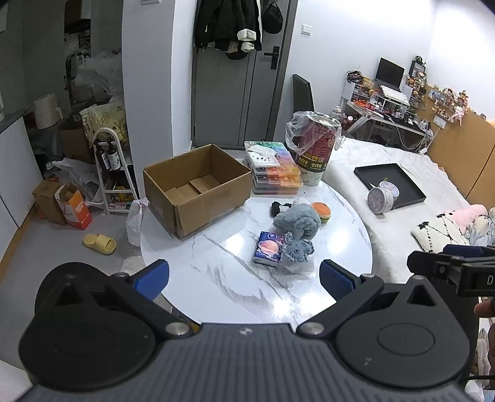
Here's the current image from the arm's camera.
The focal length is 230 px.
To grasp the grey fluffy plush at 299,219, what opening width is needed, in cm? Just the number.
Answer: 8.2
Which would the camera see as farther away: the grey fluffy plush at 299,219 or the black tray?
Answer: black tray
